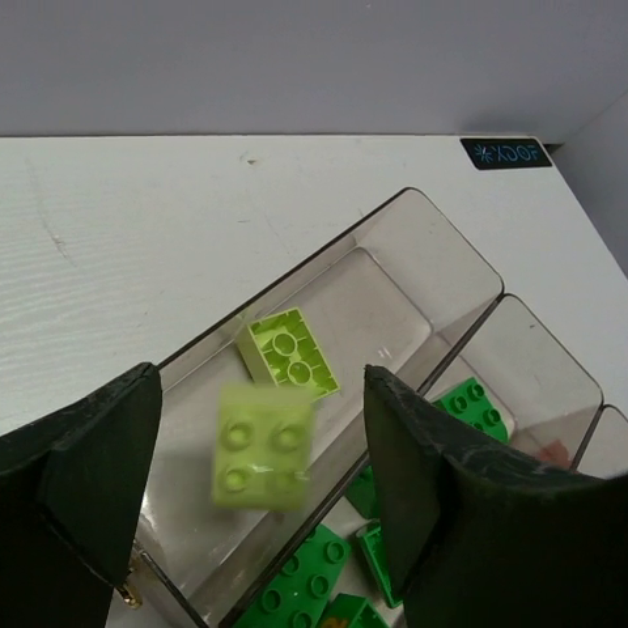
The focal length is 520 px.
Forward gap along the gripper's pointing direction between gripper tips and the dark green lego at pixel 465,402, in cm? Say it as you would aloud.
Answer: Six centimetres
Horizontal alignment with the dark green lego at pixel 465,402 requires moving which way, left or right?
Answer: Right
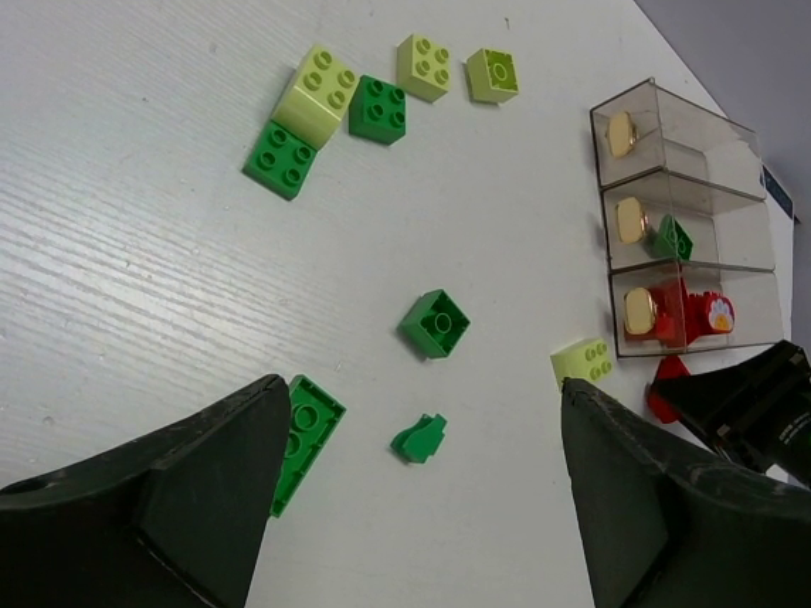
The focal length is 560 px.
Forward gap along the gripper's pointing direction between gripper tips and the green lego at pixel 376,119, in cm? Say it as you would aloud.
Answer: Twenty-three centimetres
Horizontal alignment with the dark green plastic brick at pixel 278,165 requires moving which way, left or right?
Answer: Left
